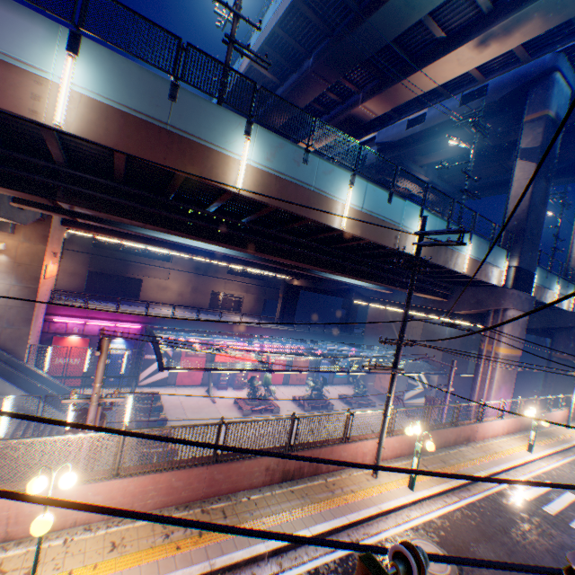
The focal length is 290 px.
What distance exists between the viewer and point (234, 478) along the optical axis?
28.1 ft

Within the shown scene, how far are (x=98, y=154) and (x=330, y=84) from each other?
20402mm

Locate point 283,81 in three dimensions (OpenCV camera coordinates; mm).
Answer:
(-367, -18714, 26094)

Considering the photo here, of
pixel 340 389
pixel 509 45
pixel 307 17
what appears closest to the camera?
pixel 509 45

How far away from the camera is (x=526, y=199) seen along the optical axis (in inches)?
795

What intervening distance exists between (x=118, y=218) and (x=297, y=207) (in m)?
7.47

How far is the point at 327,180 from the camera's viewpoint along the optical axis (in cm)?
1201

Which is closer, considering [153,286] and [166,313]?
[166,313]

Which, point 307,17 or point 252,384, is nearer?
point 307,17

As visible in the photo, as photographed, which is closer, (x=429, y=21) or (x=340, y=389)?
(x=429, y=21)

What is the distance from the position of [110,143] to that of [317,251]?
1079 centimetres

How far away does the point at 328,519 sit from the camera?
27.3ft

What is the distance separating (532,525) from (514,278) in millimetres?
15172

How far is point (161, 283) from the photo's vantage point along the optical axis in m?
47.6

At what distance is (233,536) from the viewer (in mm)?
7180

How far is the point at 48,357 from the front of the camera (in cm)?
2122

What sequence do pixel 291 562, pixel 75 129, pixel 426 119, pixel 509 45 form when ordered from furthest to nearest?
pixel 426 119 > pixel 509 45 > pixel 75 129 > pixel 291 562

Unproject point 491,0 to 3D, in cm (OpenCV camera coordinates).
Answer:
(1156, -1624, 1627)

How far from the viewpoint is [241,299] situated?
55188 millimetres

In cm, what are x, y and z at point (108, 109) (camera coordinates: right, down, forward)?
(-503, -500, 806)

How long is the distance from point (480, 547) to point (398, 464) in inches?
142

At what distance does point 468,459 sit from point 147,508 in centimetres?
1391

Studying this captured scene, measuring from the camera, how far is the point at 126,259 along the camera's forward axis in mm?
44688
